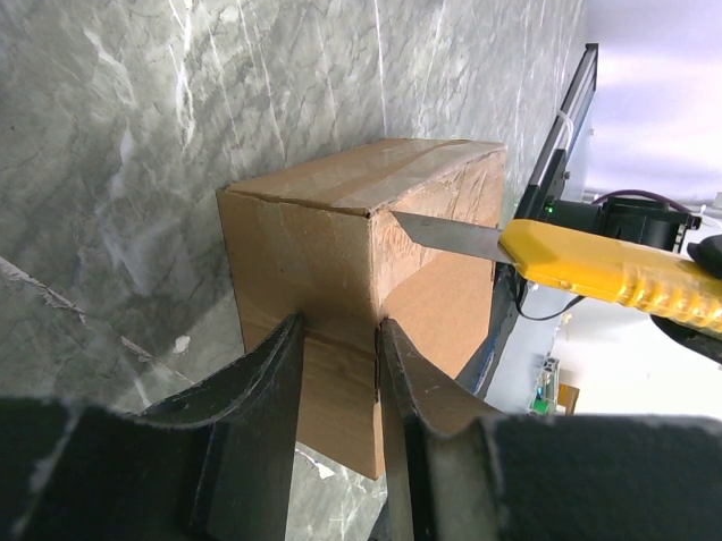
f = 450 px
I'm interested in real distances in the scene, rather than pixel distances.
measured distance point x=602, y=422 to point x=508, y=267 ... 46.0 cm
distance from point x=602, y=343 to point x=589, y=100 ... 99.9 cm
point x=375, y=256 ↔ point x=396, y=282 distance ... 1.8 cm
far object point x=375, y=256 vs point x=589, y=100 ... point x=589, y=100
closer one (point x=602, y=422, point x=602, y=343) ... point x=602, y=422
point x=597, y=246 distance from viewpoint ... 10.8 cm
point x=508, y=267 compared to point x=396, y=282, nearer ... point x=396, y=282
